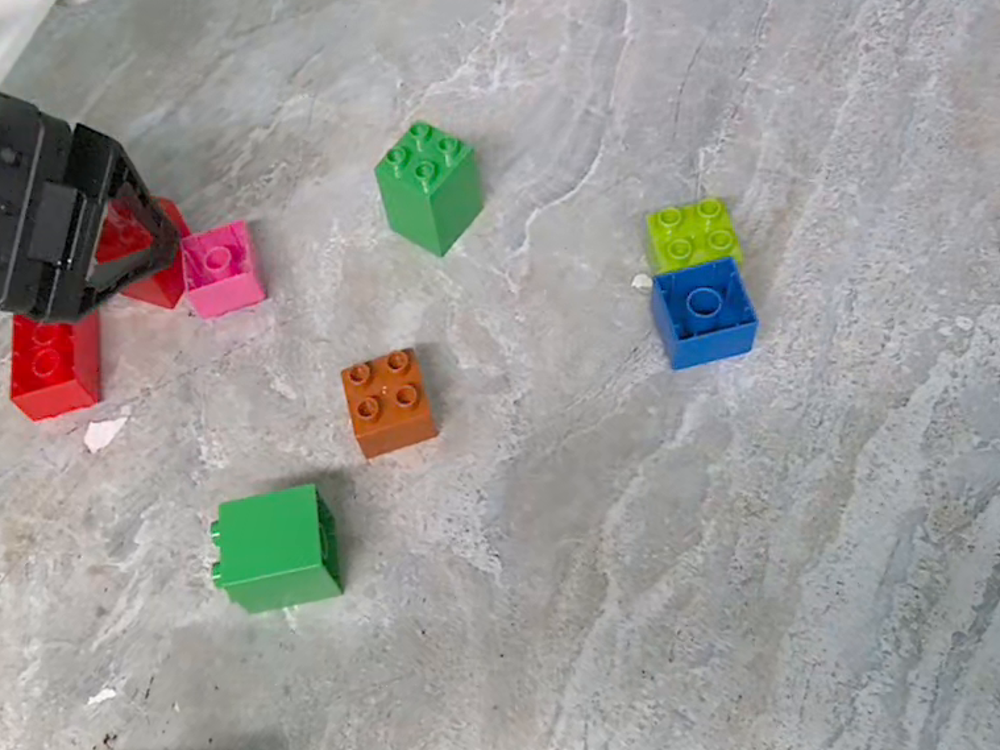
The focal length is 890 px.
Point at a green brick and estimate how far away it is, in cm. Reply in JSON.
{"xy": [278, 547], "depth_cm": 33.1}
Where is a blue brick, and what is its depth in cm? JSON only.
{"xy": [708, 314], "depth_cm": 35.7}
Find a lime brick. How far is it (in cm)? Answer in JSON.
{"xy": [692, 235], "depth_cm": 37.7}
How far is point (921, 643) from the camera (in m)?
0.309
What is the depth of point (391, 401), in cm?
36.5
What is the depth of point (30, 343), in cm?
40.6
